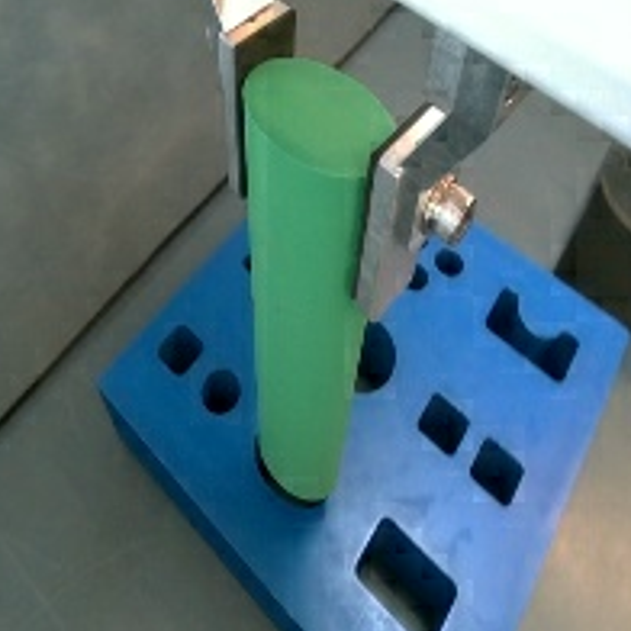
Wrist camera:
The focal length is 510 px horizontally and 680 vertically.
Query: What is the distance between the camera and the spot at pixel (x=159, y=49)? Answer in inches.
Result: 14.9in.
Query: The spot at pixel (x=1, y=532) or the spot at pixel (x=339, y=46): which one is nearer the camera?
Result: The spot at pixel (x=1, y=532).
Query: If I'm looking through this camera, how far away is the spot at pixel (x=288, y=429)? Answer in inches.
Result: 8.0in.
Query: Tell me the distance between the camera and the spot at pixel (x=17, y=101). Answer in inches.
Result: 12.4in.
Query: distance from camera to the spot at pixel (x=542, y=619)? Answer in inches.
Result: 11.2in.
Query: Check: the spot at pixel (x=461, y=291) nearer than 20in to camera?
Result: Yes.
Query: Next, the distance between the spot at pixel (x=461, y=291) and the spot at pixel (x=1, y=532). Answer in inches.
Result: 11.9in.
